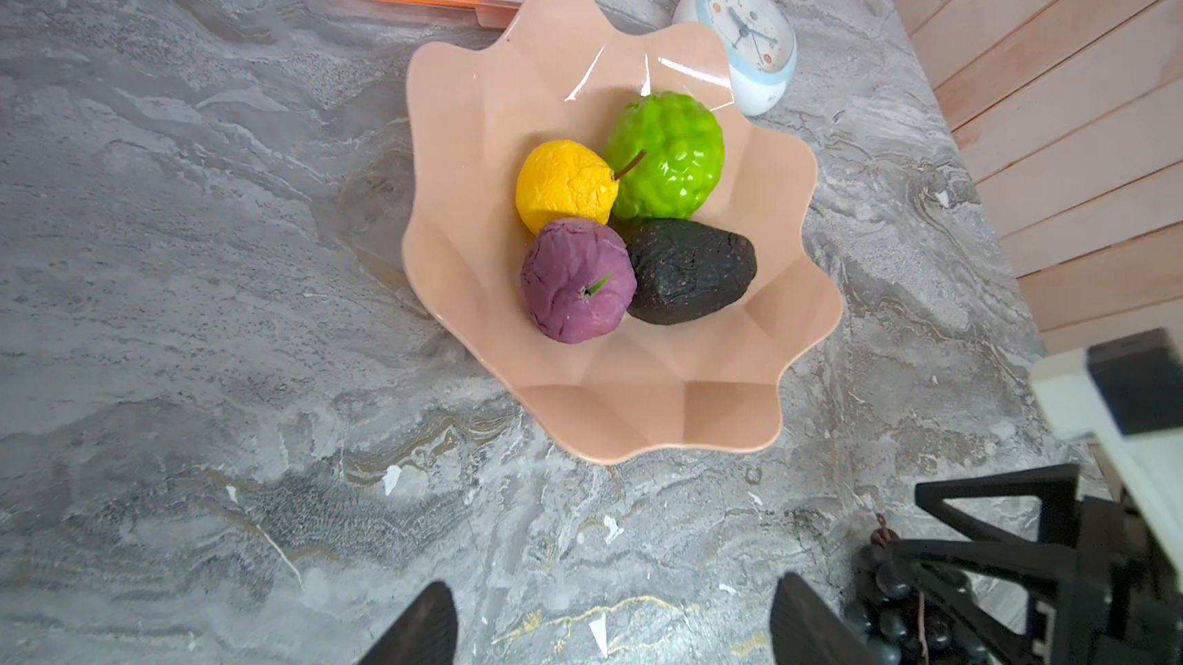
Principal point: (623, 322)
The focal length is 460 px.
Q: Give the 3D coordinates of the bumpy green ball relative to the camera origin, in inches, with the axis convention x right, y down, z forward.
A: 1.1, -4.1, 9.5
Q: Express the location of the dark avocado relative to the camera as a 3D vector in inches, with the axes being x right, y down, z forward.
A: 1.7, -1.5, 9.8
